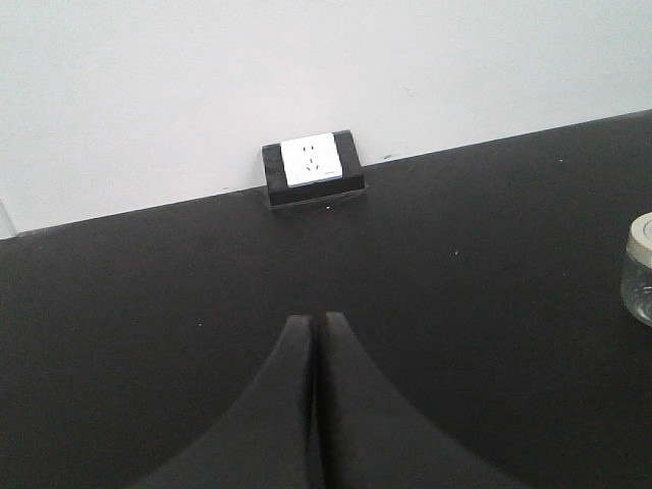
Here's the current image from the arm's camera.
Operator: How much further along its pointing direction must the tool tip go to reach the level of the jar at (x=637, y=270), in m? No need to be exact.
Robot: 0.25 m
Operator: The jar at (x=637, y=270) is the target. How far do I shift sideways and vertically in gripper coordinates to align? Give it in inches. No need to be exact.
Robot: 10 in to the right, 4 in down
